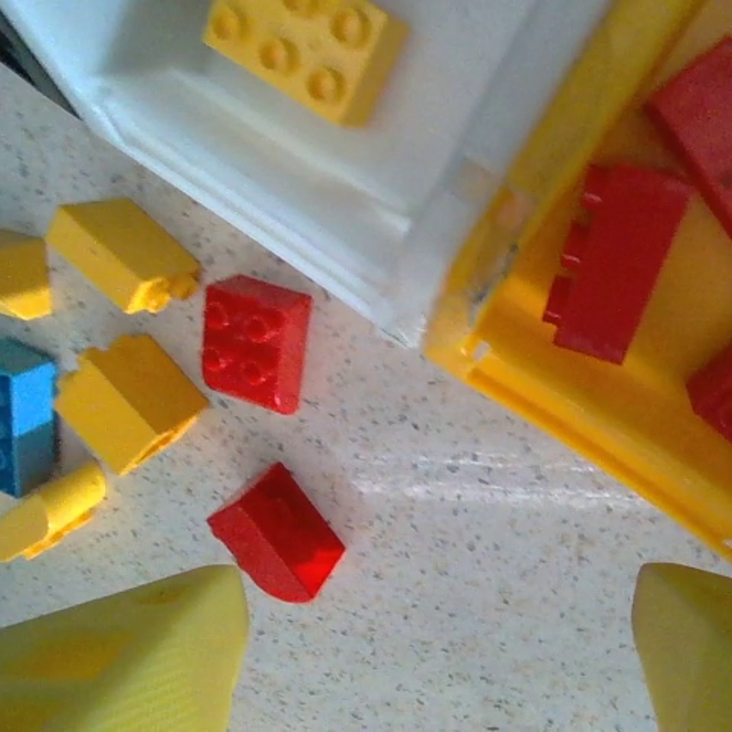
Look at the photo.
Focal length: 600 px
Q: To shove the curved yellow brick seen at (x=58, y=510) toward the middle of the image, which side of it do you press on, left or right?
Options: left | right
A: left
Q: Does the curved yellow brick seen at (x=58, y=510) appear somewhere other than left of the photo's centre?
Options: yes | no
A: no
